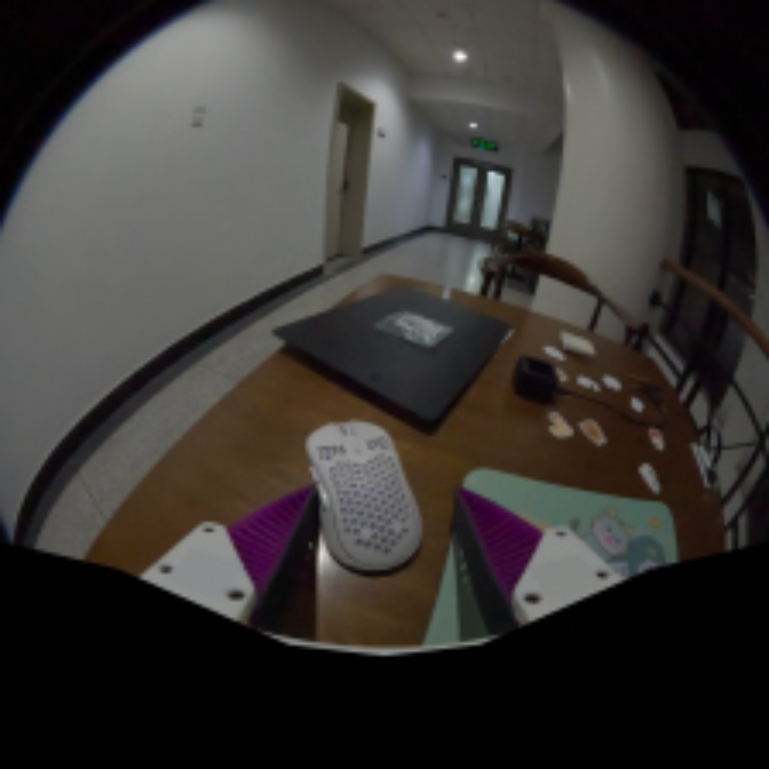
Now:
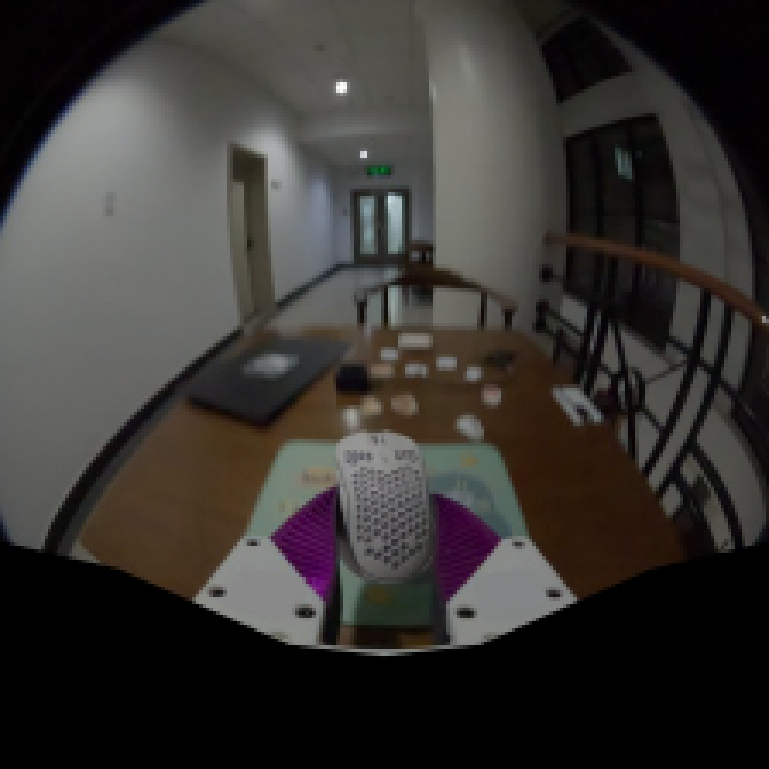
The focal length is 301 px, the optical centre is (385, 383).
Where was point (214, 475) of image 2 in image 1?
hidden
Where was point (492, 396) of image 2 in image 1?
[657, 440]
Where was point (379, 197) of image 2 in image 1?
[481, 170]
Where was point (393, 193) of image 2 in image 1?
[495, 170]
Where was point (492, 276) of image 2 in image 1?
[607, 285]
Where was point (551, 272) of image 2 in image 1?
[658, 298]
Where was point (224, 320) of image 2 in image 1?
[307, 257]
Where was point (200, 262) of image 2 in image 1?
[293, 193]
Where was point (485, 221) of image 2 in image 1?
[610, 226]
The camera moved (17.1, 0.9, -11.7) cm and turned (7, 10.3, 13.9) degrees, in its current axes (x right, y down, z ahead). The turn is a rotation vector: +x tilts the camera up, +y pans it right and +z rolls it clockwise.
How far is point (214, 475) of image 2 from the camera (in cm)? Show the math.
In image 1: hidden, so can't triangulate
Estimated depth: about 30.2 cm
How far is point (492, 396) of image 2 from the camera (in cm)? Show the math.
In image 1: (657, 440)
Lens distortion: too large to triangulate
Estimated depth: about 45.2 cm
